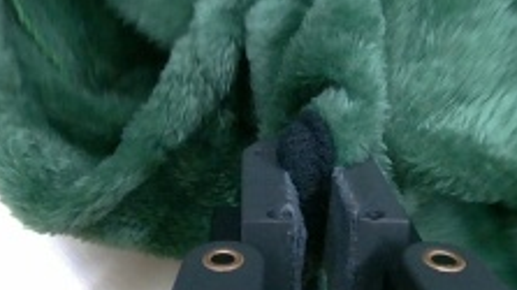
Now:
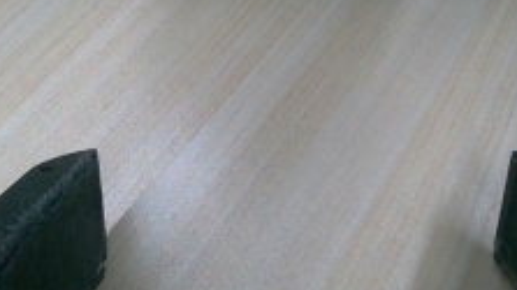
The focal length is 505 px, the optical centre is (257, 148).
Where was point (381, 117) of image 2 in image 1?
out of view
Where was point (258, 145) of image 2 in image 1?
out of view
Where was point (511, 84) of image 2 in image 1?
out of view
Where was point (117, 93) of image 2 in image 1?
out of view
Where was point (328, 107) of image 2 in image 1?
out of view
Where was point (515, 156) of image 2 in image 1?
on the gripper
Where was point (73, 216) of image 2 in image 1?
on the gripper
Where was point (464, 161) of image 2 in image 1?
out of view
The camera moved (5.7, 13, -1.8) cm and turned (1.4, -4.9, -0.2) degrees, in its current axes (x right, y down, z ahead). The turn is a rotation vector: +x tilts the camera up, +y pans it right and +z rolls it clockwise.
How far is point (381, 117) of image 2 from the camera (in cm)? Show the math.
Match in image 1: out of view, so can't triangulate
Depth ≈ 11.9 cm
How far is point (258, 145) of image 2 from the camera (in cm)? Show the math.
Match in image 1: out of view, so can't triangulate
Depth ≈ 11.6 cm
